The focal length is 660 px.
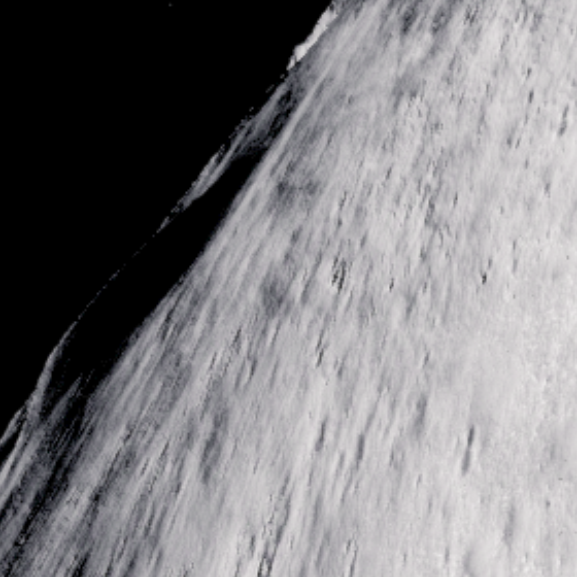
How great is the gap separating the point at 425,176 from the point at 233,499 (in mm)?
13133

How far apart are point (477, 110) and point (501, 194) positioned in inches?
221

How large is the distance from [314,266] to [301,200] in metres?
11.1

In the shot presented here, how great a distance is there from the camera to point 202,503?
27.6 meters

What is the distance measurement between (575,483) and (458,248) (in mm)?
8013

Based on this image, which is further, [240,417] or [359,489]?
[240,417]

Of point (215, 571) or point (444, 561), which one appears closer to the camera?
point (444, 561)

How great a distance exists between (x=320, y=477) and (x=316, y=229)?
16306mm

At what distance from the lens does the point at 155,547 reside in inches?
1206

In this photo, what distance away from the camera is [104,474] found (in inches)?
1896

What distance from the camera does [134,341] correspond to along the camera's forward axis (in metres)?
76.5

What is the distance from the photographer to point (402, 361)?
16375 mm

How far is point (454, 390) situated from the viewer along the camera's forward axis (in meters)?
13.3

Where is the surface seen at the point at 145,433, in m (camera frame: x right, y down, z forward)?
(-9.88, 9.67, 44.21)

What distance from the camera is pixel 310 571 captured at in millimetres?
16304

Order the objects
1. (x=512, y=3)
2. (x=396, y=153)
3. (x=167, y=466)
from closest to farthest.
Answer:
(x=512, y=3)
(x=396, y=153)
(x=167, y=466)

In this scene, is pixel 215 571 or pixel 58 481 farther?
pixel 58 481

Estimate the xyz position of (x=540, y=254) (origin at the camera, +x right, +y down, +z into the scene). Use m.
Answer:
(4.22, -0.65, 12.28)

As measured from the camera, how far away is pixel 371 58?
4566 cm

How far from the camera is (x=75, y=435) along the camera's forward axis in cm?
6893

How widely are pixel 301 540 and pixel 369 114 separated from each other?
23.9 m

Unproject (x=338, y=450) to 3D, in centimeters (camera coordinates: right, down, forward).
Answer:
(114, 411, 1785)

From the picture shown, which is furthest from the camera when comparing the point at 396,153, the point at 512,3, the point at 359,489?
the point at 396,153
